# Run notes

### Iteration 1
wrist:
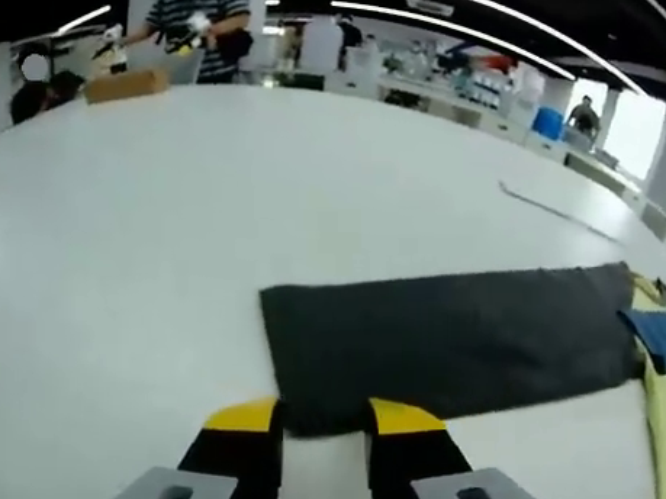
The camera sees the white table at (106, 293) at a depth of 0.160 meters.
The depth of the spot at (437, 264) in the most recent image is 0.234 meters.

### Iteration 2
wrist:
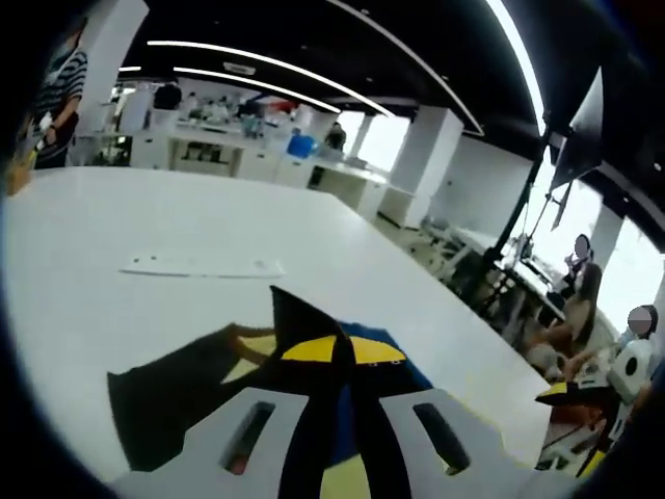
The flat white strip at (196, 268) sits 0.296 meters from the camera.
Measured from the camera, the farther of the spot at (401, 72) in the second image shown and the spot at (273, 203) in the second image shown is the spot at (401, 72) in the second image shown.

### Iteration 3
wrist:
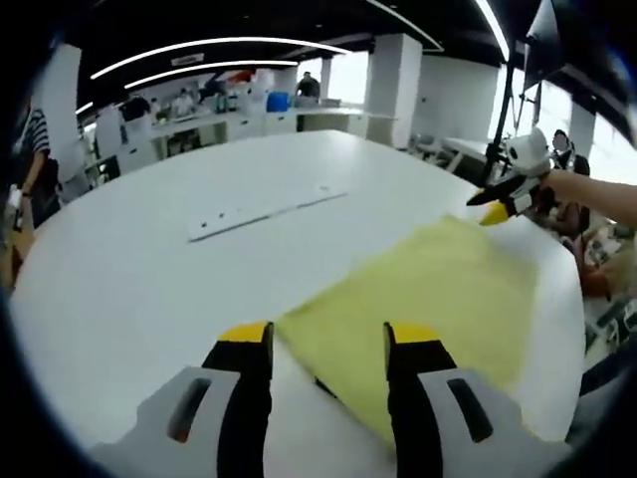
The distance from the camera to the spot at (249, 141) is 0.719 meters.
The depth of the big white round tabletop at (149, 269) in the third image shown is 0.205 meters.
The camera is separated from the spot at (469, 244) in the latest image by 0.288 meters.
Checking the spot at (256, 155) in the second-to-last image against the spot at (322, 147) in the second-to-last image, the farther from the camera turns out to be the spot at (322, 147) in the second-to-last image.
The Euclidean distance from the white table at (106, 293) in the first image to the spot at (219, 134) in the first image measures 0.375 meters.
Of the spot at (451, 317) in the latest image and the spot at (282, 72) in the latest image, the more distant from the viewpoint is the spot at (282, 72) in the latest image.
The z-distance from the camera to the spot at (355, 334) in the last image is 0.173 meters.
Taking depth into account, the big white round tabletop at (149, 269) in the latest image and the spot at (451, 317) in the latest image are 0.371 meters apart.
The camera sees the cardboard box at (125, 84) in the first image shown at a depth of 0.772 meters.
